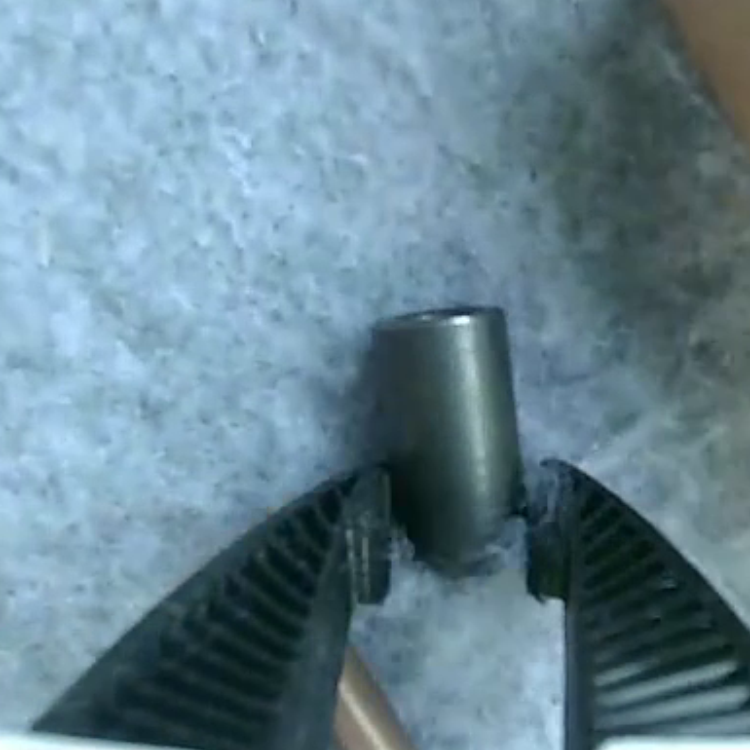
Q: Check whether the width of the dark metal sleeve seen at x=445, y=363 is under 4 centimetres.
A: Yes
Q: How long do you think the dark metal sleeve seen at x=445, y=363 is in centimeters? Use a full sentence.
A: Physically, the dark metal sleeve seen at x=445, y=363 is about 3.3 centimetres in length.
